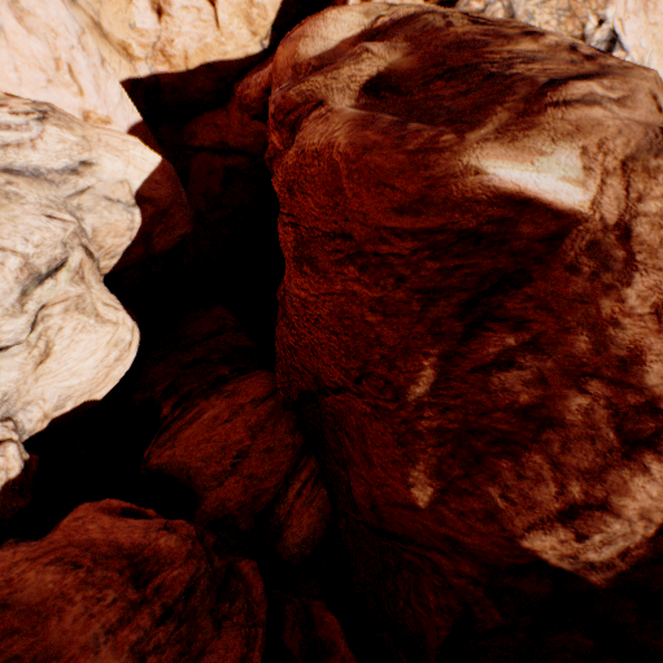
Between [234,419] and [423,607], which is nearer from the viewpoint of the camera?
[423,607]

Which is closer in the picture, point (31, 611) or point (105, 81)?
point (31, 611)

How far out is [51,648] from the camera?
4.83 m

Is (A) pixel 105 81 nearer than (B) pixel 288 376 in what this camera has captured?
No

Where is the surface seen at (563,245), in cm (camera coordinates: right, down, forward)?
(336, -125, 623)

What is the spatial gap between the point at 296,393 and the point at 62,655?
25.7 ft

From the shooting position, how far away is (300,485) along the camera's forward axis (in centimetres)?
1271

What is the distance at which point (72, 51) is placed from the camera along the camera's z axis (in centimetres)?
1220

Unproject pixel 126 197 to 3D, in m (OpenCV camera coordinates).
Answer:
(-5.10, -3.31, 9.99)

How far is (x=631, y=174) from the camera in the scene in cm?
621

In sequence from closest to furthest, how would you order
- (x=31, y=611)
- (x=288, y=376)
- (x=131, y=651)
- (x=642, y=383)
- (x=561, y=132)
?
(x=31, y=611) < (x=131, y=651) < (x=642, y=383) < (x=561, y=132) < (x=288, y=376)

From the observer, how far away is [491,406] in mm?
7143

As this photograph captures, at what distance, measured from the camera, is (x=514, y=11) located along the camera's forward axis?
826 inches

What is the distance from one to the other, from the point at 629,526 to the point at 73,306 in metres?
11.1

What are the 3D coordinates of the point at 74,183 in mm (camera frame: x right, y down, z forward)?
(-5613, -3224, 8713)

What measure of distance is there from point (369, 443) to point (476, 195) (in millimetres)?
5239

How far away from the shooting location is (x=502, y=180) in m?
6.27

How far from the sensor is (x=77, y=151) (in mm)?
8951

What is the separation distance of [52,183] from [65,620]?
26.1ft

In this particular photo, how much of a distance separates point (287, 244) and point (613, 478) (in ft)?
25.3

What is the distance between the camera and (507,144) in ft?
21.6

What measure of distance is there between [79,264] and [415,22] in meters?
11.1

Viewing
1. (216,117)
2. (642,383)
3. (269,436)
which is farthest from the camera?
(216,117)
